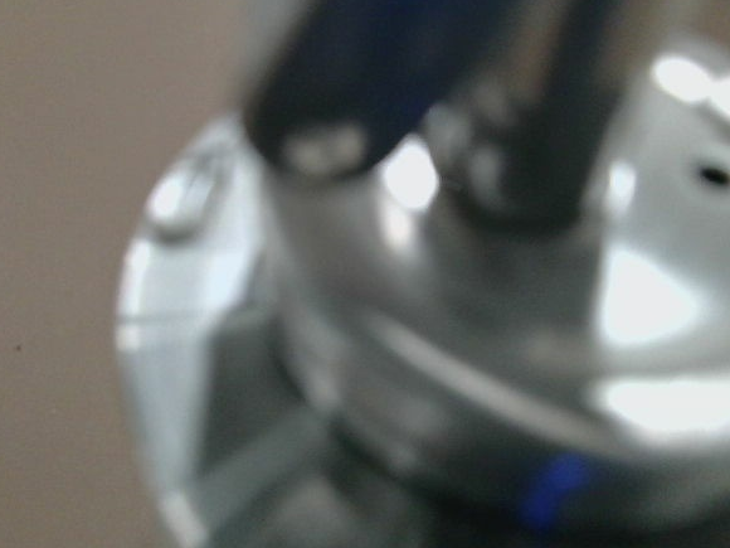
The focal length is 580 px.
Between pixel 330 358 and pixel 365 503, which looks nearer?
pixel 365 503

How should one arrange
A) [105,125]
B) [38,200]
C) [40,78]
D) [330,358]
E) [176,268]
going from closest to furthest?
[330,358] → [176,268] → [38,200] → [105,125] → [40,78]

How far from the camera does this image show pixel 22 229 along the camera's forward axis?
0.817 ft

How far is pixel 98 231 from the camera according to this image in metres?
0.250

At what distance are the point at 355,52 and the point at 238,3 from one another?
0.208m

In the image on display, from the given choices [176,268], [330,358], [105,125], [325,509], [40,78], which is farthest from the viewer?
[40,78]

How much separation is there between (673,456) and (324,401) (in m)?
0.115

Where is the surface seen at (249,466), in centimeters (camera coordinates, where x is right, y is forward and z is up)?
(-3.7, 18.6, -6.1)

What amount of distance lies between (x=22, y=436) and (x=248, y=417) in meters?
0.076

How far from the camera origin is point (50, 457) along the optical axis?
7.53 inches

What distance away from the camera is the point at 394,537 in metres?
0.171

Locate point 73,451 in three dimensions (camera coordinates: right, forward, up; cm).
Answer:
(-9.6, 19.2, -5.8)

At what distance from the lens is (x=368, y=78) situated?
0.203 metres

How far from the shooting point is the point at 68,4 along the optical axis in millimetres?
359

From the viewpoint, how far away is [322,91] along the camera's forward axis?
8.35 inches

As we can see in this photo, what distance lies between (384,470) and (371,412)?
0.019 meters

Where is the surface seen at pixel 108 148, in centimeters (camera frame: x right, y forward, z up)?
(-12.4, 28.1, 6.1)

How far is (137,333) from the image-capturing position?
21.9 centimetres

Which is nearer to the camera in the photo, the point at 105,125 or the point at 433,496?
the point at 433,496

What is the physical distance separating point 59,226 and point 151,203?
0.039m

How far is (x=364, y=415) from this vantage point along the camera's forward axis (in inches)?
7.67

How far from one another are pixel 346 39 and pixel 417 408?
127mm
